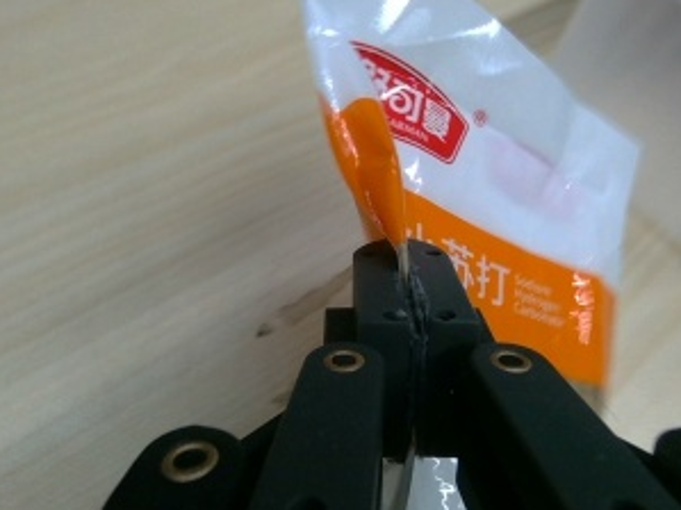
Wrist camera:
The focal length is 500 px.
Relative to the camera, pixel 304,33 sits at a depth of 0.26 m.
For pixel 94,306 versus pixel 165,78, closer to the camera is pixel 94,306.
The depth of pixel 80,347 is 0.17 m.
